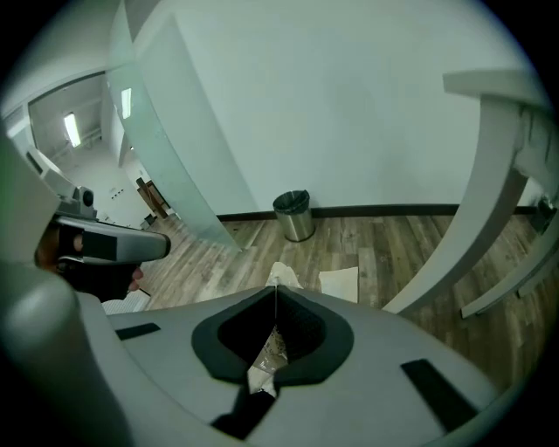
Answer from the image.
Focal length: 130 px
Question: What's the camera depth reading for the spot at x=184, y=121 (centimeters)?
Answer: 82.6cm

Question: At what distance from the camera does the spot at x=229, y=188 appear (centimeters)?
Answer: 115.3cm

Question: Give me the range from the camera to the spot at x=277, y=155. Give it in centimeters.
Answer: 82.1cm

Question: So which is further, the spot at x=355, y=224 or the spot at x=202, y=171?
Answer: the spot at x=202, y=171

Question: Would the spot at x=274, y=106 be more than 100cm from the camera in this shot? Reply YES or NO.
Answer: NO

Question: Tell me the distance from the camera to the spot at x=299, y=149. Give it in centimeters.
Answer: 75.1cm

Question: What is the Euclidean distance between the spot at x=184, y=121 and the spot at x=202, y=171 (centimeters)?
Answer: 48.4cm

